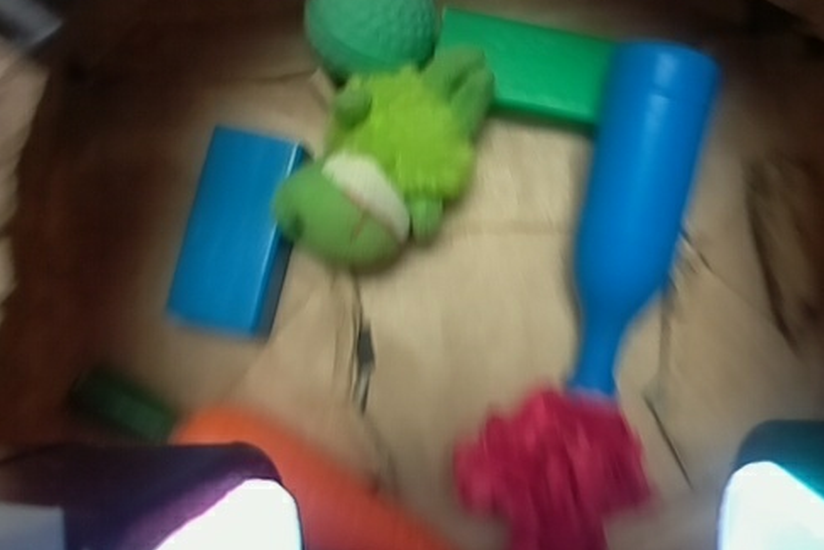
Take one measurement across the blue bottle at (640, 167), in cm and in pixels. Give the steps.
True span ≈ 10.7 cm
Endpoints: (585, 390), (671, 45)
Span in the image = sqrt((671 - 585)^2 + (390 - 45)^2) = 356 px
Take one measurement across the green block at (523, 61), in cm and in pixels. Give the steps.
True span ≈ 3.0 cm
Endpoints: (513, 113), (532, 24)
Span in the image = sqrt((532 - 513)^2 + (113 - 24)^2) = 91 px
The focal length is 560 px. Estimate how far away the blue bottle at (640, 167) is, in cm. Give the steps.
Depth = focal length * true span / span in the image = 560 * 10.7 / 356 = 16.8 cm
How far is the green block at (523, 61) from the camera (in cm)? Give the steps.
Depth = focal length * true span / span in the image = 560 * 3.0 / 91 = 18.5 cm
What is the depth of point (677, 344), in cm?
18.9
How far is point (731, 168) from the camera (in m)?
0.19
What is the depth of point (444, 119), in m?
0.17
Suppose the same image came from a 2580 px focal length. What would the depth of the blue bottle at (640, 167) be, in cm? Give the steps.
Depth = focal length * true span / span in the image = 2580 * 10.7 / 356 = 77.5 cm
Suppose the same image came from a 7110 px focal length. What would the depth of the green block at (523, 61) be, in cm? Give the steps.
Depth = focal length * true span / span in the image = 7110 * 3.0 / 91 = 234.4 cm
